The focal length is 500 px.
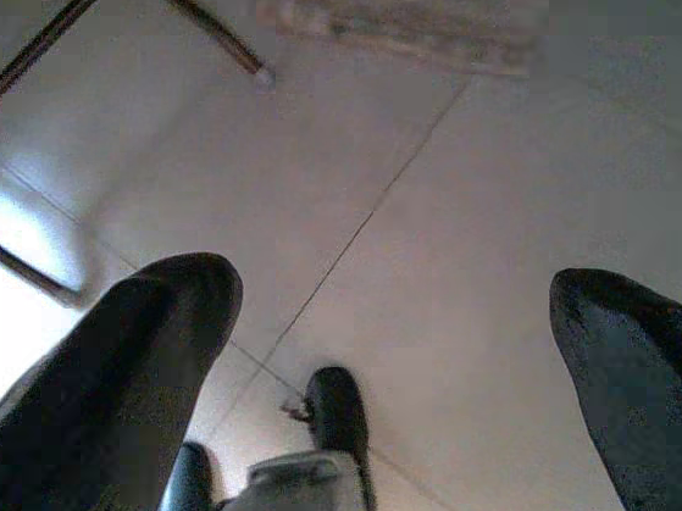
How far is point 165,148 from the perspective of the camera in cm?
70.1

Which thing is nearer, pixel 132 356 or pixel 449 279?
pixel 132 356

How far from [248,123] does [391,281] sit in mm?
301

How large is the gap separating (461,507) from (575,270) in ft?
2.03

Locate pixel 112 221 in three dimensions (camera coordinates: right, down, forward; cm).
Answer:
(-31.6, -4.8, 68.8)

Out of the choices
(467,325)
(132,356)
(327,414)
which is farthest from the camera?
(467,325)

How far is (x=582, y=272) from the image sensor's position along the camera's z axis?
90mm

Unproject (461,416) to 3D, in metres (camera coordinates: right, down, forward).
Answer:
(0.155, 0.206, 0.631)

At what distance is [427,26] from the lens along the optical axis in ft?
2.35

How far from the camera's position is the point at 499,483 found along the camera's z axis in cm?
61.8

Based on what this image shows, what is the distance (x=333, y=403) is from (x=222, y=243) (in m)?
0.26

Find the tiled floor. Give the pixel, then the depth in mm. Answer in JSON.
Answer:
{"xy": [453, 238], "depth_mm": 670}

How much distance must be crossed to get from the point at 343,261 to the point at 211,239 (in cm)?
18.2

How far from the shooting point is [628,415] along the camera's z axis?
7.4 cm

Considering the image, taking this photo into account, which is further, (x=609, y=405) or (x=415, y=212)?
(x=415, y=212)

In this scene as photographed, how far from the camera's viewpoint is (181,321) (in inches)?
2.98

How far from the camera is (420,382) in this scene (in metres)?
0.64

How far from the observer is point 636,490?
73 mm
